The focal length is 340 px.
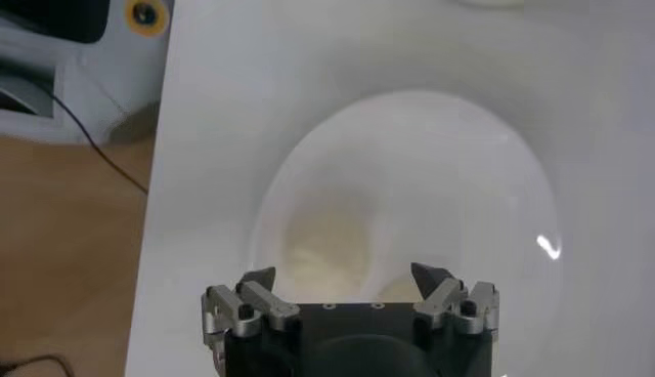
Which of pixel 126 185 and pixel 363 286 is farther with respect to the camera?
pixel 126 185

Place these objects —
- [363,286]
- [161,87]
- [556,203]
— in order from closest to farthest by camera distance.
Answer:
[363,286] < [556,203] < [161,87]

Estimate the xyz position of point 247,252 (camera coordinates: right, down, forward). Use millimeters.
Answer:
(-75, 52, 304)

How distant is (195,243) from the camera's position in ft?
0.968

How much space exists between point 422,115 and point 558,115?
17.3 cm

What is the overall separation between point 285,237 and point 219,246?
5.9 cm

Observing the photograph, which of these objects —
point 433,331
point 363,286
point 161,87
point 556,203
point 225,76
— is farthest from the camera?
point 161,87

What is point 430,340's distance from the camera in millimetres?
143

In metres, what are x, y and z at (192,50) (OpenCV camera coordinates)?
(-0.118, -0.123, 0.287)

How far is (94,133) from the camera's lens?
0.763m

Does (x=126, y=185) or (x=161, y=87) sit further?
(x=126, y=185)

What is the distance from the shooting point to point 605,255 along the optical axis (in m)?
0.385

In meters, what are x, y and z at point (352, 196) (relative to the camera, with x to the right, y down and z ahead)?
(0.021, 0.001, 0.314)

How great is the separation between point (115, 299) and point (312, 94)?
3.083 feet

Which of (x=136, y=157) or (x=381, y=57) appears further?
(x=136, y=157)

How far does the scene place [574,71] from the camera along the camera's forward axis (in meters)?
0.365

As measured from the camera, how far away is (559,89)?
0.362 metres

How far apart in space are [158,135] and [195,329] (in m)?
0.172

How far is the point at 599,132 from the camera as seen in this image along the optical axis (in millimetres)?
375

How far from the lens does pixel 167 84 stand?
0.934 ft

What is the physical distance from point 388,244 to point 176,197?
7.79 inches

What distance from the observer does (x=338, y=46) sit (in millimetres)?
312

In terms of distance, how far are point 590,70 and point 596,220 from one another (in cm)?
16.8
